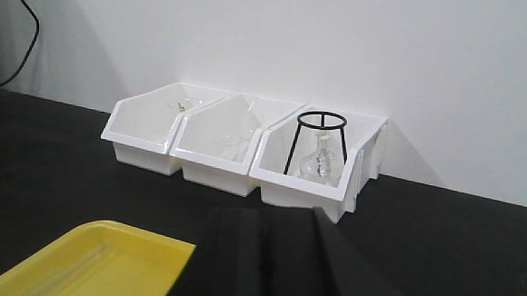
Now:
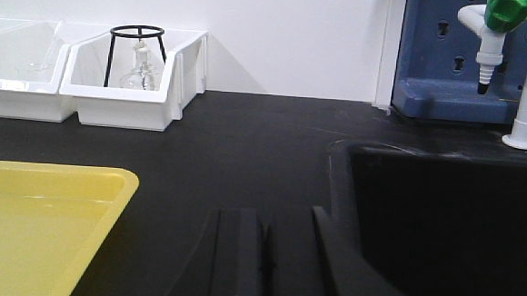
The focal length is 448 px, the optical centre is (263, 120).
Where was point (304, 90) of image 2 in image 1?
[490, 191]
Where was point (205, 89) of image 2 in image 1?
[379, 174]
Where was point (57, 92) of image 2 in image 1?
[247, 174]
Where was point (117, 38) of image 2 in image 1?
[302, 127]
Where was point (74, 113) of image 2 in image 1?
[257, 188]
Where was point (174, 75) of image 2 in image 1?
[353, 173]
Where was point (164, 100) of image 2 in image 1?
[342, 198]
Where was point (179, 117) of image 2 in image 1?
[352, 209]
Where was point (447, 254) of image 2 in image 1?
out of view
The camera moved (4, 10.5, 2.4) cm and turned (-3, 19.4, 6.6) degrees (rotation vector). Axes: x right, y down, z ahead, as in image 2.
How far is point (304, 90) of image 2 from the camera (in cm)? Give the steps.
Match in image 1: (490, 191)
Lens distortion: small
With the camera's turn undone = (490, 191) rotated by (3, -19.4, -6.6) degrees = (326, 146)
Disparity in y = 146 - 90 = 56 px
Pixels from centre = 146 - 120 = 26 px
Depth = (focal length × move down - pixels from centre × move ahead) / disparity = (448 × 10.5 - 26 × 2.4) / 56 = (4704 - 62.4) / 56 = 4641.6 / 56 = 82.9 cm
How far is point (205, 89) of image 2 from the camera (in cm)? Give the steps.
Match in image 1: (379, 174)
Lens distortion: small
With the camera's turn undone = (379, 174) rotated by (3, -19.4, -6.6) degrees = (229, 144)
Disparity in y = 144 - 89 = 55 px
Pixels from centre = 144 - 120 = 24 px
Depth = (focal length × move down - pixels from centre × move ahead) / disparity = (448 × 10.5 - 24 × 2.4) / 55 = (4704 - 57.6) / 55 = 4646.4 / 55 = 84.5 cm
